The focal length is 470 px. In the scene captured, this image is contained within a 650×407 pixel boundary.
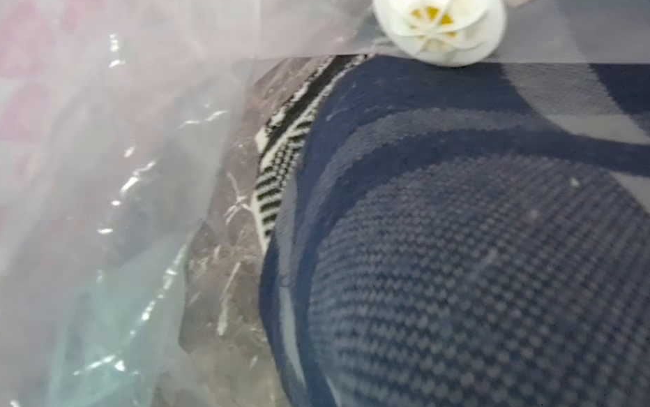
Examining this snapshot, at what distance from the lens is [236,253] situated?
448 mm

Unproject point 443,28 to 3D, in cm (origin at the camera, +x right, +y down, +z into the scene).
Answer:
(4.1, -5.6, 15.0)

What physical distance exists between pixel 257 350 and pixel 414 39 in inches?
11.53

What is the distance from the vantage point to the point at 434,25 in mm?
151

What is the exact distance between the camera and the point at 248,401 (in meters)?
0.381

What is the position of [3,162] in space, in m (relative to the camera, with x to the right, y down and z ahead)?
(-0.369, -0.052, 0.607)

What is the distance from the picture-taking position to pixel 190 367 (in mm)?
445

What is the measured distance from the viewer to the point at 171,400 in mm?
451

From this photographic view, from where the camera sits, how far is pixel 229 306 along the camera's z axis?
0.433 metres

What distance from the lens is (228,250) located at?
0.458m

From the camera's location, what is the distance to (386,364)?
0.069 metres
